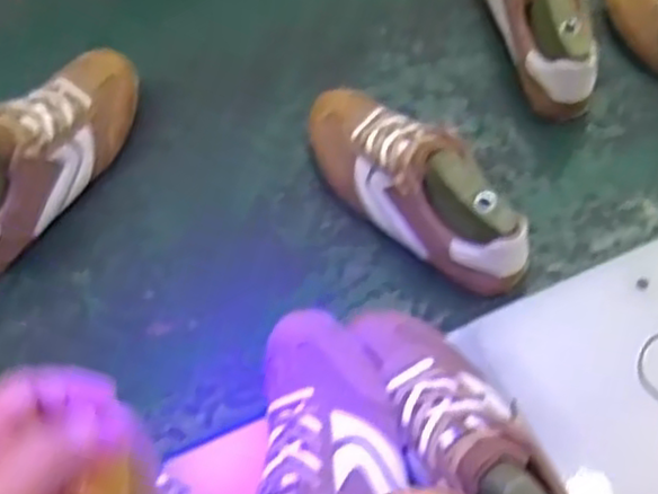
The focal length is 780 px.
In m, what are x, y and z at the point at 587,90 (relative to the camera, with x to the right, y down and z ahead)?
(0.241, -0.143, 0.720)

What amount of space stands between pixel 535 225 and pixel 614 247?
7.2cm

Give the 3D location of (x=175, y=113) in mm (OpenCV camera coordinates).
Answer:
(-144, -125, 772)

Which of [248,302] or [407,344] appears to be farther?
[248,302]

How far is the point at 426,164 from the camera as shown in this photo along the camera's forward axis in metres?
0.634

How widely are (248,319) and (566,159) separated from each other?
33.4 cm

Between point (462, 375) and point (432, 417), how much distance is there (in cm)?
4.3

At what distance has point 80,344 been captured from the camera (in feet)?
2.186

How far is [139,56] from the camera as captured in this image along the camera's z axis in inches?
31.57

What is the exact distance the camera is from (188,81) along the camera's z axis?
31.09 inches

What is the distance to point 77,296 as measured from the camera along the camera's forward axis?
2.250 feet

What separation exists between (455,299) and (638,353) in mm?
159

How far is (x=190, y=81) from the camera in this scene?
2.594 ft

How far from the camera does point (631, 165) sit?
2.382 ft

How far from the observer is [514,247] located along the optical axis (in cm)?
60.4

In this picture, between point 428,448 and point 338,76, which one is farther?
point 338,76

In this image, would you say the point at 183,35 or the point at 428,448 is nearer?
the point at 428,448

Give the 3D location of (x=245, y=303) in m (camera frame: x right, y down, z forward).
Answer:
(-0.070, 0.050, 0.675)

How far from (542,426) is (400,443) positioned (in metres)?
0.126

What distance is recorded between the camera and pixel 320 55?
80.0 cm

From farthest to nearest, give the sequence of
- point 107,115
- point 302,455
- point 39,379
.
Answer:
point 107,115 > point 302,455 > point 39,379

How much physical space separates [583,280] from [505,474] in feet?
0.724

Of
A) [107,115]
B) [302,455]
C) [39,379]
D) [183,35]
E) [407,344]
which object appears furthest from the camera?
[183,35]
